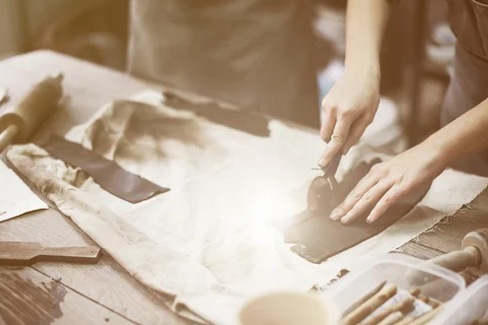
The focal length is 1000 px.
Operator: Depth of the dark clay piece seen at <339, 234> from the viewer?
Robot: 1.5 metres.
